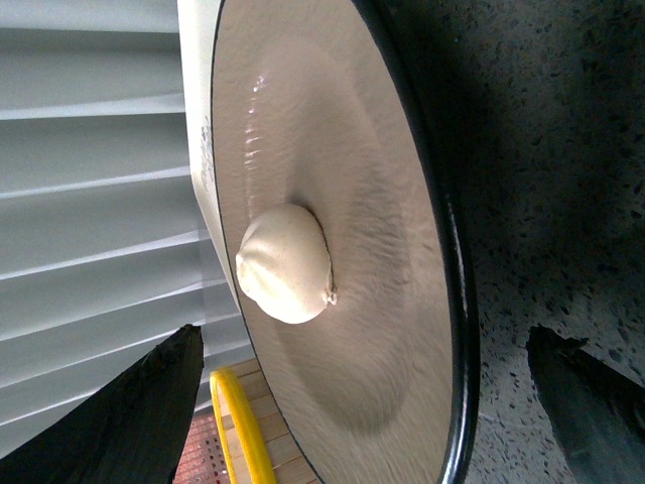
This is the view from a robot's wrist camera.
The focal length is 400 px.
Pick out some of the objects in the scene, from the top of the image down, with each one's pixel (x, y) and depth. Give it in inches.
- beige plate: [308, 112]; 6.8 in
- white window blind: [107, 251]; 27.8 in
- cream garlic bulb: [283, 260]; 6.8 in

